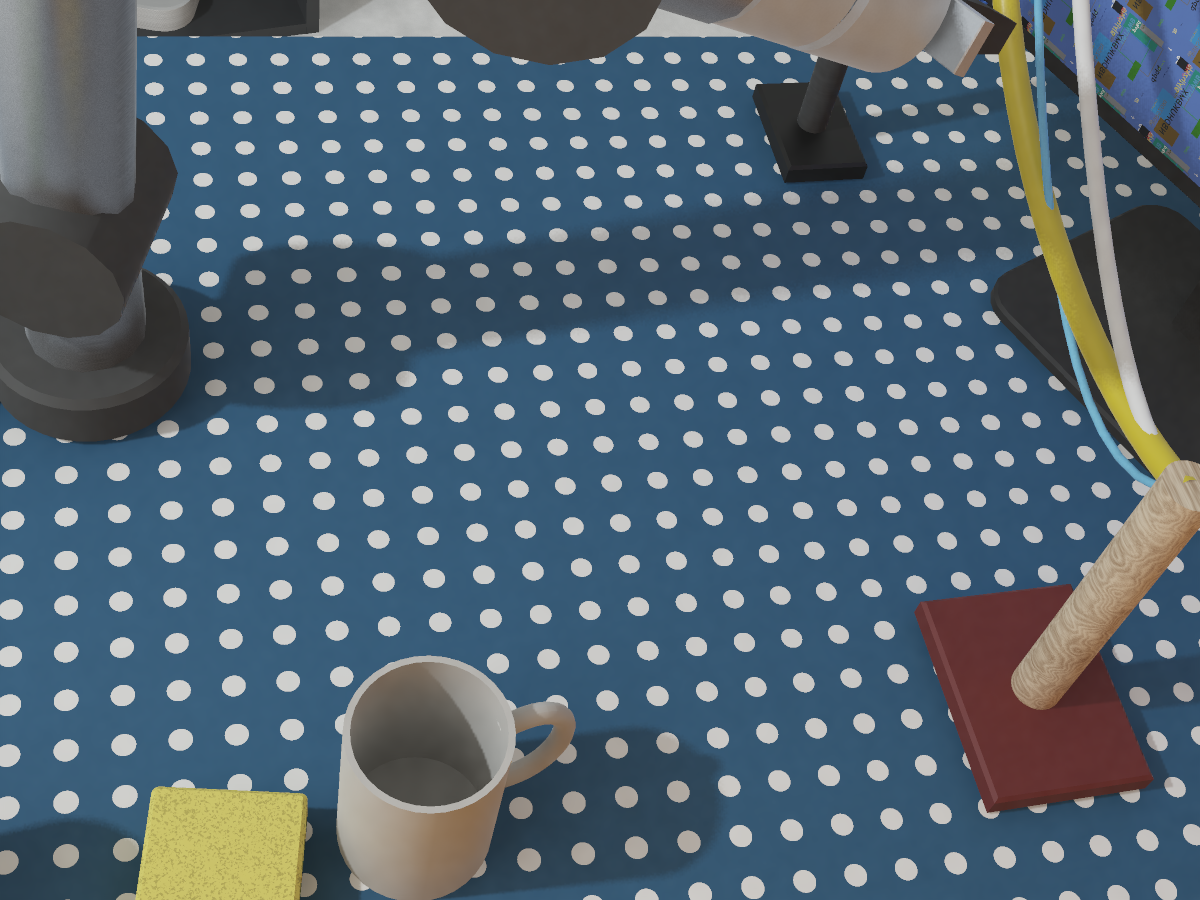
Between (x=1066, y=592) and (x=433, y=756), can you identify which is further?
(x=1066, y=592)

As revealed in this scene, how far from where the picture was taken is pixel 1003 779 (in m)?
0.83

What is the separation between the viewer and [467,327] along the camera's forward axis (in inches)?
37.74

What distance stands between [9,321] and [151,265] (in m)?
0.10

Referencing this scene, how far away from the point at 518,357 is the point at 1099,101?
377 mm

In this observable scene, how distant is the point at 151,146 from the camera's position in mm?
811

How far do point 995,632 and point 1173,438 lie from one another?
0.19 m

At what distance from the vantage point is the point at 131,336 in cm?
85.8

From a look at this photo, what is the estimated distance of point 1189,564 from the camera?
0.94 metres

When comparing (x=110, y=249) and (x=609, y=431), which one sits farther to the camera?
(x=609, y=431)

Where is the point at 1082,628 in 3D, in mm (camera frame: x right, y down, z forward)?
(226, 84, 790)

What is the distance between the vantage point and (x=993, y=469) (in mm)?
957

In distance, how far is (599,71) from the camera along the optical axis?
1100 millimetres

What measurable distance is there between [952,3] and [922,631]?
1.278 feet

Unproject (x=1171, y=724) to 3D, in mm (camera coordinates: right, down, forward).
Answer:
(298, 143, 877)

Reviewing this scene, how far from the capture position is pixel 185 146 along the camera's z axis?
100.6cm

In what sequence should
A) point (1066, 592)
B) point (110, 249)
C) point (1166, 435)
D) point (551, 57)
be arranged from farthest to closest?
point (1166, 435) → point (1066, 592) → point (110, 249) → point (551, 57)

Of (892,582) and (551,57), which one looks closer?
(551,57)

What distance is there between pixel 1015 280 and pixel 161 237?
0.51m

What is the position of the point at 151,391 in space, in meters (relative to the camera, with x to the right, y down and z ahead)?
(-0.230, -0.030, 0.863)

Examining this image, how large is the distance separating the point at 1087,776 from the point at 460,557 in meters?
0.33

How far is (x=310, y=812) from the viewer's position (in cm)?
77.7

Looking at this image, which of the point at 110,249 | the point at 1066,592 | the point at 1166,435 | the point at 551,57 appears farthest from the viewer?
the point at 1166,435
